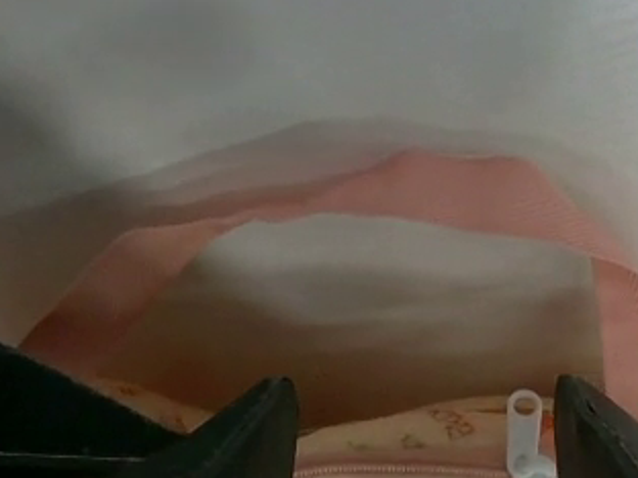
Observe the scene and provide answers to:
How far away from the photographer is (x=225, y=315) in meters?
0.234

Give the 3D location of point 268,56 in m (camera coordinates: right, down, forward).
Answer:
(-0.009, -0.035, 0.163)

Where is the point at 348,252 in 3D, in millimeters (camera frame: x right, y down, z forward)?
(8, 4, 203)

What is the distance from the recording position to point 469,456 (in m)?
0.177

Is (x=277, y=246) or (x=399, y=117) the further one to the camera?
(x=277, y=246)

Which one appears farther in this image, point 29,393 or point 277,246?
point 277,246

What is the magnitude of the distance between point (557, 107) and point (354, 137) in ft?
0.140

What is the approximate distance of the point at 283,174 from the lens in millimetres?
186

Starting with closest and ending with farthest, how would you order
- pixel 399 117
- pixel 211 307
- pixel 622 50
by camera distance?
pixel 622 50
pixel 399 117
pixel 211 307

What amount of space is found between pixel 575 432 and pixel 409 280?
89mm

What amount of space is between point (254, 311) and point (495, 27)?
0.113 m

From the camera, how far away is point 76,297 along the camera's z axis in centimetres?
21.3

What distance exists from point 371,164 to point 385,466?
0.222ft

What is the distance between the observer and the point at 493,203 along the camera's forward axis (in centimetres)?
17.7

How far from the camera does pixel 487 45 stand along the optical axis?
15.0cm

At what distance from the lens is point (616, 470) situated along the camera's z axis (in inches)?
3.75

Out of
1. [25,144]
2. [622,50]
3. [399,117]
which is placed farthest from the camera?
[25,144]

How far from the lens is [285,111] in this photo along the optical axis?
0.566 feet

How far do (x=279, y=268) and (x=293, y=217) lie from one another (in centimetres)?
2.3

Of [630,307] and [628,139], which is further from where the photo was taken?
[630,307]

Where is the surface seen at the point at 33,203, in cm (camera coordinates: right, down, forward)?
(-7.0, -0.8, 21.1)

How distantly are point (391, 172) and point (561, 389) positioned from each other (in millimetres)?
63

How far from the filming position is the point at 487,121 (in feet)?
0.535
